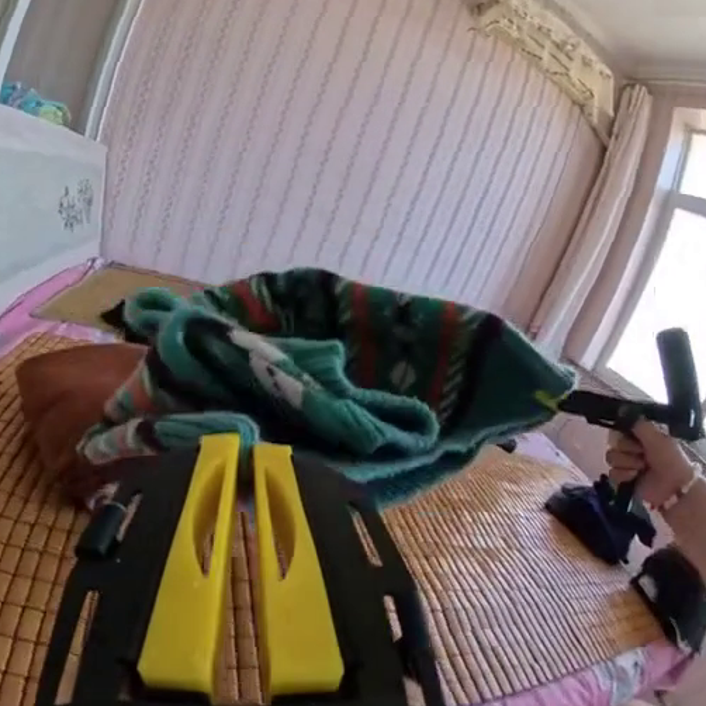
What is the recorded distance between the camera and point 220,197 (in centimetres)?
175.8

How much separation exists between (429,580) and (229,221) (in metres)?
1.747

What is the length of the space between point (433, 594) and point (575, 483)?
1.252 metres

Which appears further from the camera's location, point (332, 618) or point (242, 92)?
point (242, 92)

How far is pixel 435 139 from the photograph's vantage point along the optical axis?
1968 mm

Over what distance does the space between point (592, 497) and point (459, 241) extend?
158.9 cm

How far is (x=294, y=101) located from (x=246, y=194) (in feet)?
1.660

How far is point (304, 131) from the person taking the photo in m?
1.763

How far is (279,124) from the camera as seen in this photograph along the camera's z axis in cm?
171.1

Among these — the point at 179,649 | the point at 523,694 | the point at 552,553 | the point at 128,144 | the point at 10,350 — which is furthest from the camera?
the point at 128,144

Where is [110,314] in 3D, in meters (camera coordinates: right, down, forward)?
(-0.674, -0.136, 0.982)

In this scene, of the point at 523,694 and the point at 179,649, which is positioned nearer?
the point at 179,649

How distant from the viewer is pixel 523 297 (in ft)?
8.497

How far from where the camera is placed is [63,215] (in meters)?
1.070

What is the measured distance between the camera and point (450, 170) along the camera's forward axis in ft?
6.783

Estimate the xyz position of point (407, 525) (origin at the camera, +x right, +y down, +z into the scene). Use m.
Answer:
(0.113, 0.318, 0.705)

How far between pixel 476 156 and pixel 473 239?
0.471 meters

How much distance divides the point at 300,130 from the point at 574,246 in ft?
6.037

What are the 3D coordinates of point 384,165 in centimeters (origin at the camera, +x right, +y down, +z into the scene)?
(19.2, -95.1, 194.8)

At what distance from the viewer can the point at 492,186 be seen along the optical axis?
2178mm

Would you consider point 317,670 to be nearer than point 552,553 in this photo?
Yes

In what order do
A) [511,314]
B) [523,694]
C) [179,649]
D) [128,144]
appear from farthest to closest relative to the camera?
[511,314] > [128,144] > [523,694] > [179,649]

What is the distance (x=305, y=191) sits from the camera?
1.885 metres
